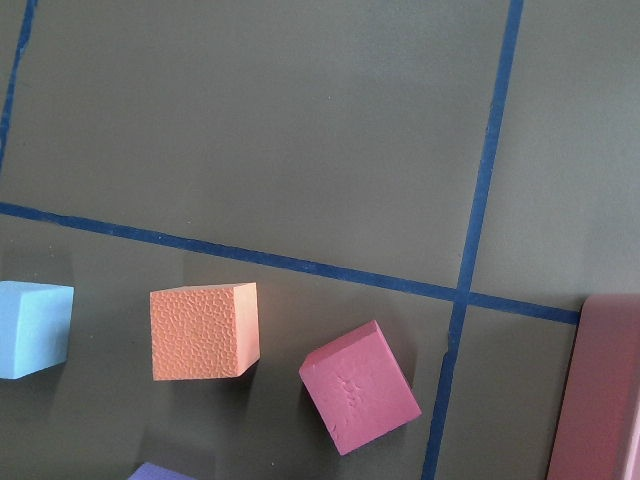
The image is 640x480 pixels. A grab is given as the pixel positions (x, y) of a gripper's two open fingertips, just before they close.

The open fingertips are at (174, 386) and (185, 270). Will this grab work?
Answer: Yes

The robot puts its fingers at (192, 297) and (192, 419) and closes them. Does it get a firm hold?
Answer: No

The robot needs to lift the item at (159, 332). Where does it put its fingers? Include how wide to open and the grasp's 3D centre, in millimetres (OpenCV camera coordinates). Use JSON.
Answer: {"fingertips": [[214, 387], [215, 265]], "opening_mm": 89, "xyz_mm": [-78, 65, 341]}

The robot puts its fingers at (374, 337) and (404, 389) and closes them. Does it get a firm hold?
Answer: No

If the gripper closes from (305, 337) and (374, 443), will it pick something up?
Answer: Yes

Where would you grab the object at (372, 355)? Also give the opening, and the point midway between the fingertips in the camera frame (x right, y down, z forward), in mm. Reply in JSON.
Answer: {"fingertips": [[309, 405], [411, 354]], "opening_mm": 82, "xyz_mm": [28, 102, 332]}

